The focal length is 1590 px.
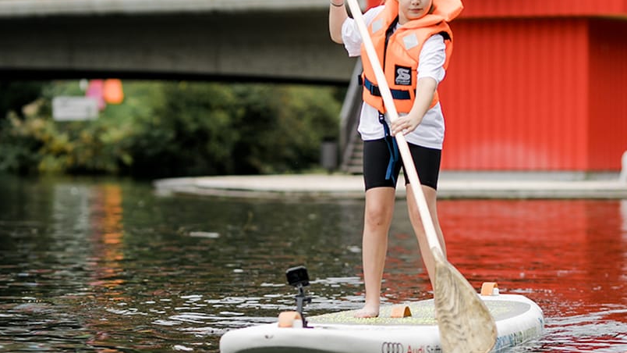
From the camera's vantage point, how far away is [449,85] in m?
33.8

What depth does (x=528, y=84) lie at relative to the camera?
33.2m

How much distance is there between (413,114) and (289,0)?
2698cm

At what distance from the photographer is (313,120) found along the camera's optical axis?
60566 mm

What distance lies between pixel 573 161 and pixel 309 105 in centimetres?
2779

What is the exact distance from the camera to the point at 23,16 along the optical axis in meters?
38.0

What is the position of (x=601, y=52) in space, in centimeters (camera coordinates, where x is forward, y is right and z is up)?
(3367, 614, 264)

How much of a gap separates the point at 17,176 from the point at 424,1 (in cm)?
4501

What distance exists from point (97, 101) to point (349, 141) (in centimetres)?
2336

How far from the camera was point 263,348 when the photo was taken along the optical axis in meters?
6.81

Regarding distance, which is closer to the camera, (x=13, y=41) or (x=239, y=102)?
(x=13, y=41)

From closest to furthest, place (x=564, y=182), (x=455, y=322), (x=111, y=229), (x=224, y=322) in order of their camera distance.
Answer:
(x=455, y=322), (x=224, y=322), (x=111, y=229), (x=564, y=182)

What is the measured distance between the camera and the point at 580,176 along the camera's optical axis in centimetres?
3301

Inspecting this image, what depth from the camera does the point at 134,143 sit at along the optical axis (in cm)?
5643

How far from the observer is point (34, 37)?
4017 centimetres

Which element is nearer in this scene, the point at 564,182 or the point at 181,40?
the point at 564,182

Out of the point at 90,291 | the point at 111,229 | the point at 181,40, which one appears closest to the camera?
the point at 90,291

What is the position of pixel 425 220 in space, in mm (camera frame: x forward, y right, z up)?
(7612, 538, -212)

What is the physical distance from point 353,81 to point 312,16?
184cm

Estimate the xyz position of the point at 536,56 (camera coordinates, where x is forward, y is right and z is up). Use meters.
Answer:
(33.08, 4.66, 2.50)

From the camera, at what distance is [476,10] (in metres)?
32.8

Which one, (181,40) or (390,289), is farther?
(181,40)

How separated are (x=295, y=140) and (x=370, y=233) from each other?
50.0 m
